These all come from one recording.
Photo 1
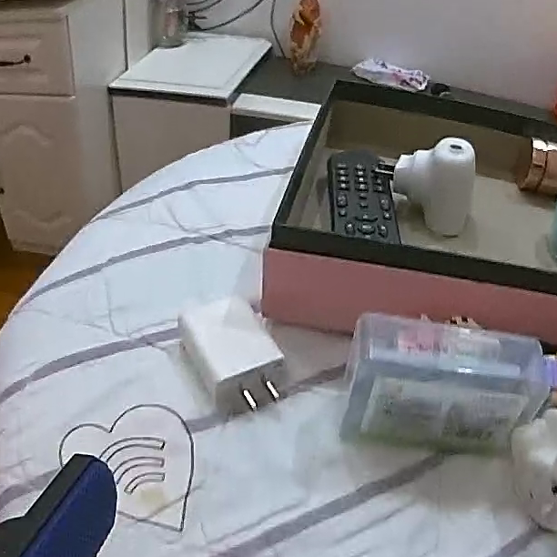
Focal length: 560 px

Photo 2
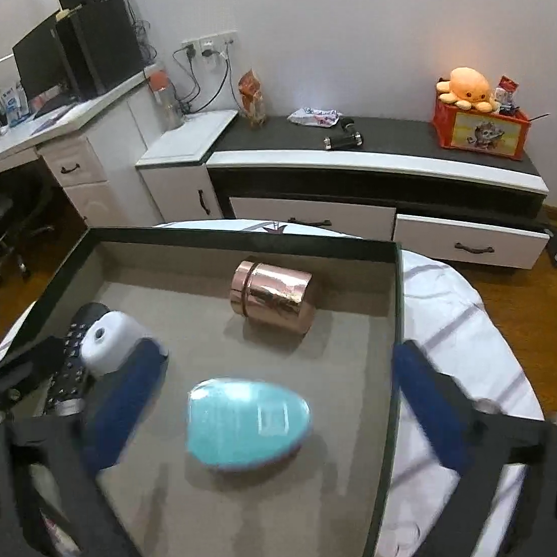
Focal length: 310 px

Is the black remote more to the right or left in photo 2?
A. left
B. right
A

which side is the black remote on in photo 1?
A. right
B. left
A

